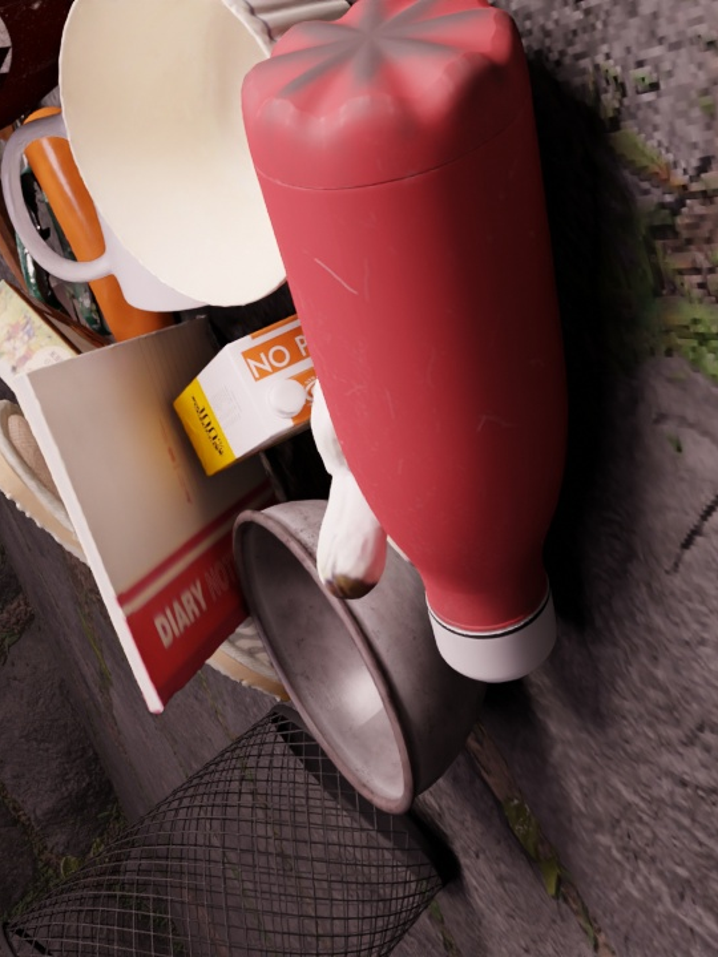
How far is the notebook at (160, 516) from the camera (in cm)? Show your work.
Endpoints: (19, 375), (163, 710)
Real size ≈ 17.6 cm
Size in the image = √((163 − 19)² + (710 − 375)²) = 365 px
Focal length ≈ 1220 px
Distance = focal length × real size ÷ size in the image = 1220 × 17.6 ÷ 365 = 58.8 cm
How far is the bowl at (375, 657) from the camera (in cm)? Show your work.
Endpoints: (243, 513), (412, 805)
Real size ≈ 14.9 cm
Size in the image = √((412 − 243)² + (805 − 513)²) = 337 px
Distance = focal length × real size ÷ size in the image = 1220 × 14.9 ÷ 337 = 53.9 cm
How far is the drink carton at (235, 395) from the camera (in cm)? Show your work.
Endpoints: (181, 424), (312, 361)
Real size ≈ 6.4 cm
Size in the image = √((312 − 181)² + (424 − 361)²) = 145 px
Distance = focal length × real size ÷ size in the image = 1220 × 6.4 ÷ 145 = 53.8 cm
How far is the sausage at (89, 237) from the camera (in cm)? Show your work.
Endpoints: (30, 114), (151, 332)
Real size ≈ 14.9 cm
Size in the image = √((151 − 30)² + (332 − 114)²) = 249 px
Distance = focal length × real size ÷ size in the image = 1220 × 14.9 ÷ 249 = 73.0 cm
